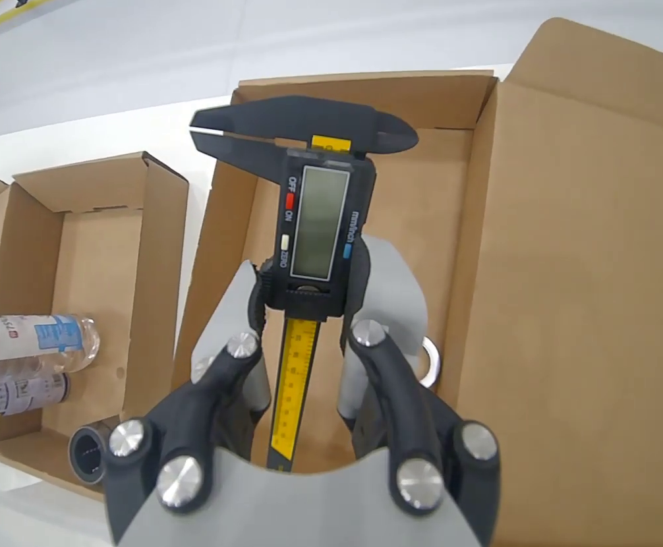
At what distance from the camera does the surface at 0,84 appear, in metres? Its depth is about 1.872 metres.
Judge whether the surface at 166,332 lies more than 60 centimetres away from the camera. no
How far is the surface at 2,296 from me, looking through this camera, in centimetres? Its depth is about 32.6 centimetres.
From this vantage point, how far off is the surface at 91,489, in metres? I'd say 0.251 metres.
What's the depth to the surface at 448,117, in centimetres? 27.0 centimetres or so.
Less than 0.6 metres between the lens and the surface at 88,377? yes
